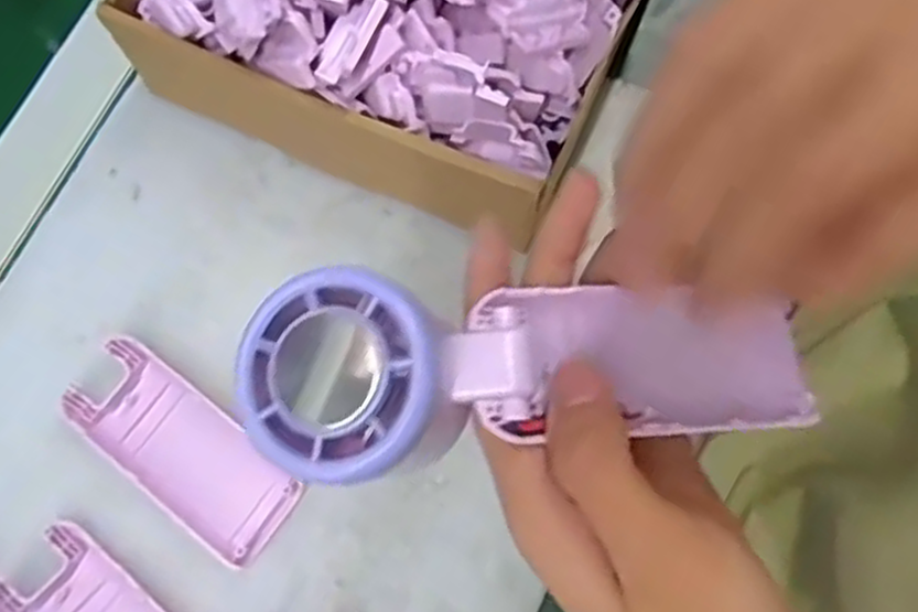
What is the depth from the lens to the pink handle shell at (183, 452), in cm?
35.2
